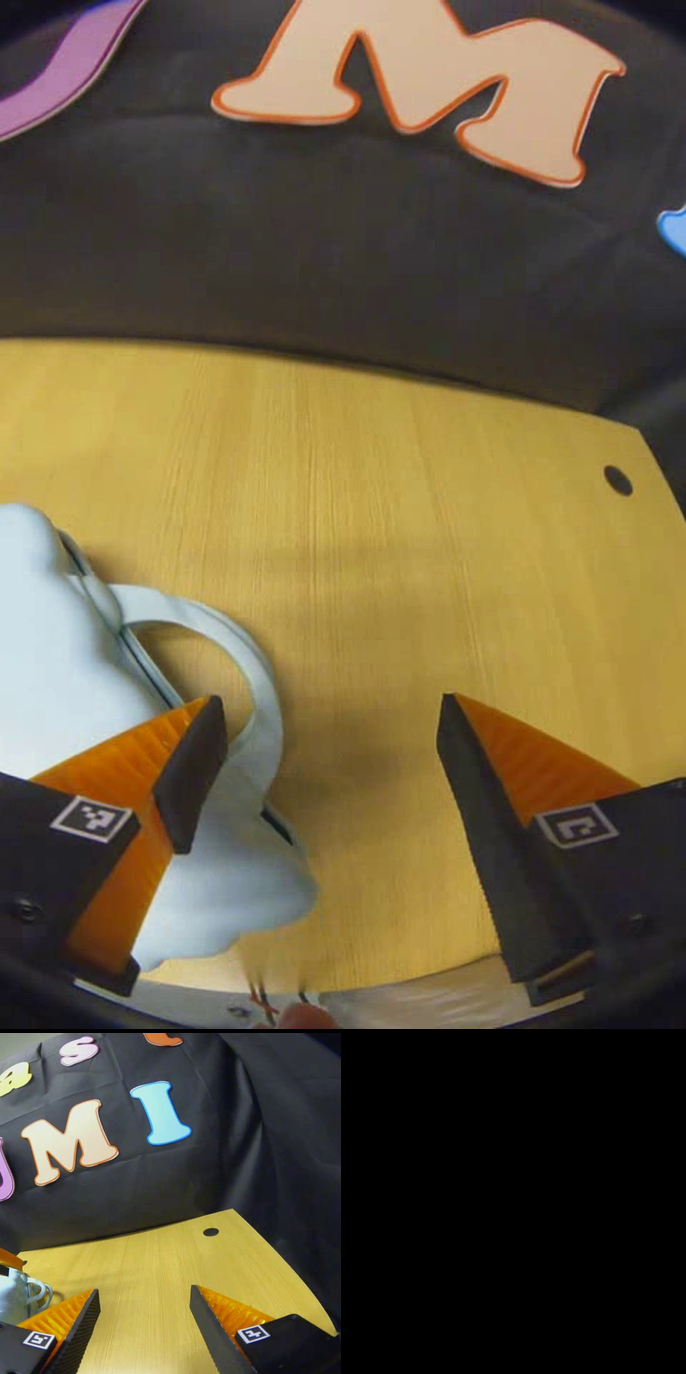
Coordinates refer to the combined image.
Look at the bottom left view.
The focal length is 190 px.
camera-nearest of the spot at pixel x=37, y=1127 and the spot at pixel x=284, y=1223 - the spot at pixel x=37, y=1127
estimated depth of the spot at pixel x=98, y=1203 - 0.674 m
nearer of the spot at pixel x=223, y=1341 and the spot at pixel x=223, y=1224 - the spot at pixel x=223, y=1341
